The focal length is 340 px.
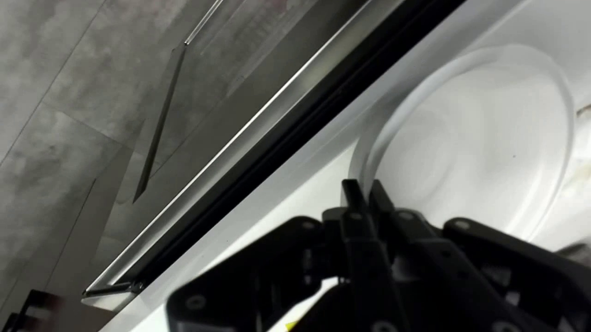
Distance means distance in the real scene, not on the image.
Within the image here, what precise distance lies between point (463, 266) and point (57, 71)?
127.6cm

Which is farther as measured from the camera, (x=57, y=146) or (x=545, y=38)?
(x=57, y=146)

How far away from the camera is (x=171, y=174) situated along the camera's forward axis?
32.9 centimetres

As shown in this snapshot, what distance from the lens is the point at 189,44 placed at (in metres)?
0.847

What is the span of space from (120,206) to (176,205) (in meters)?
0.189

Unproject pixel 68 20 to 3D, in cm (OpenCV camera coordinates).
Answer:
(-64.9, -41.5, 95.8)

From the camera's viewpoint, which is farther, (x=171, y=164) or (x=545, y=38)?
(x=171, y=164)

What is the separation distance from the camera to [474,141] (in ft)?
0.752

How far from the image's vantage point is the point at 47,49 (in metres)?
0.999

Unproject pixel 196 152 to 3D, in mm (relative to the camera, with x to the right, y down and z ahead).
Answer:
(-92, -13, 309)

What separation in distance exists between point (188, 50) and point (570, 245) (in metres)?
0.804

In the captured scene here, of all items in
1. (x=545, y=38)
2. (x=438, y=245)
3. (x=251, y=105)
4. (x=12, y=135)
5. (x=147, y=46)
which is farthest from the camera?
(x=12, y=135)

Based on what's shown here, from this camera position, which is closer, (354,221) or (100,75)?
(354,221)

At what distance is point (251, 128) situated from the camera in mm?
251

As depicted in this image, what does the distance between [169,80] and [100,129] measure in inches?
27.12

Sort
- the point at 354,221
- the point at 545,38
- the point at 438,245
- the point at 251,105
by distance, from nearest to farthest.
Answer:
the point at 438,245
the point at 354,221
the point at 545,38
the point at 251,105

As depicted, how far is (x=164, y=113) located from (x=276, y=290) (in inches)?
20.23

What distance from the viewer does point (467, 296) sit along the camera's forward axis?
7.8 cm

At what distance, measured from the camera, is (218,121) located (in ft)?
1.037

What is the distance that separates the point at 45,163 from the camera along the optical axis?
1246 mm

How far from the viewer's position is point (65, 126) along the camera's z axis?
1167 millimetres

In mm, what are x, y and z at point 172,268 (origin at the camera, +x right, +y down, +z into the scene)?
(-111, 90, 301)

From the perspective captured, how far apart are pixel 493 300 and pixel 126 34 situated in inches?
45.53
